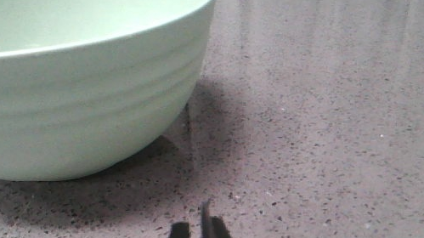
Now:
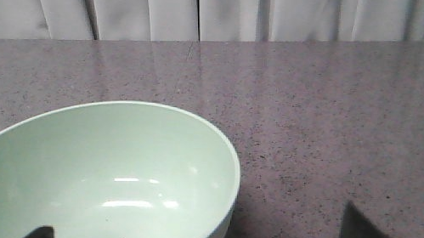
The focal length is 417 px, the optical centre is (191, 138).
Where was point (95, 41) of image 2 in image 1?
out of view
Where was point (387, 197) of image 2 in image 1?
[386, 79]
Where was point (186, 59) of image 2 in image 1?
out of view
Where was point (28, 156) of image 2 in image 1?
out of view
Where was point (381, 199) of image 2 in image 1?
[380, 81]
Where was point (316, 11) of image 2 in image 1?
out of view
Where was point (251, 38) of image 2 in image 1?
out of view
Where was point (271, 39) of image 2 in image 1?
out of view
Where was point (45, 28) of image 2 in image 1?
out of view
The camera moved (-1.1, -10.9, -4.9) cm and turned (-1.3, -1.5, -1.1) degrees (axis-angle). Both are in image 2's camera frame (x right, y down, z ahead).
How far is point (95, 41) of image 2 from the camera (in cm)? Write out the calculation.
In image 1: out of view, so can't triangulate
Estimated depth ≈ 78.9 cm
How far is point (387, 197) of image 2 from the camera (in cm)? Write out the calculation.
In image 1: (386, 79)
Lens distortion: small
With the camera's turn undone = (386, 79) rotated by (1.3, 1.5, 1.1) degrees = (401, 72)
Parallax in y = 72 - 197 = -125 px
Pixels from centre = 72 - 138 = -66 px
Depth = (focal length · move down - pixels from centre · move ahead) / parallax = (417 · (-10.9) - (-66) · (-4.9)) / (-125) = (-4545.3 - 323.4) / (-125) = -4868.7 / (-125) = 38.9 cm
